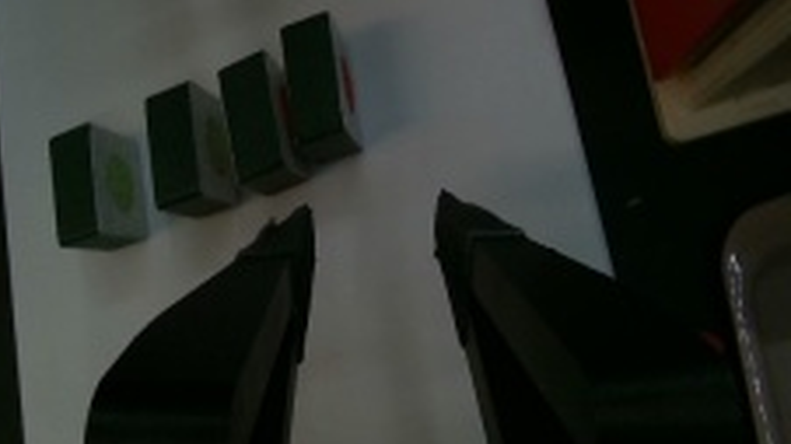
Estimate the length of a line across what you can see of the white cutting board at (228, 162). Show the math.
Real size: about 27.0 cm
Opposite edges: (3, 181), (575, 133)
Apparent size = sqrt((575 - 3)^2 + (181 - 133)^2) = 574 px
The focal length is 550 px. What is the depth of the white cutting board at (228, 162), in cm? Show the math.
Depth = focal length * real size / apparent size = 550 * 27.0 / 574 = 25.9 cm
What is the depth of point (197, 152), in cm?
21.4
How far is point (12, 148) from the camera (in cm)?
27.5
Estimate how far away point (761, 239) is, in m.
0.19
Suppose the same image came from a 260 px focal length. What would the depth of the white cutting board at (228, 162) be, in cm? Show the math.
Depth = focal length * real size / apparent size = 260 * 27.0 / 574 = 12.2 cm
